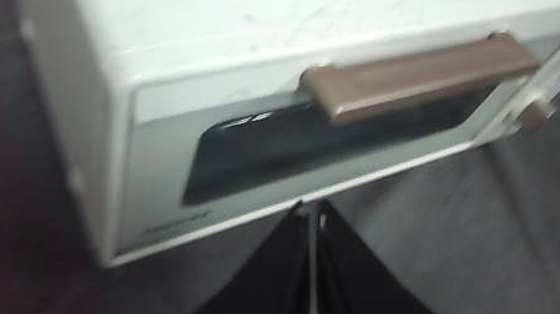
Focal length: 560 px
* **distance, fingertips to the handle at pixel column 352, row 94:** 118mm.
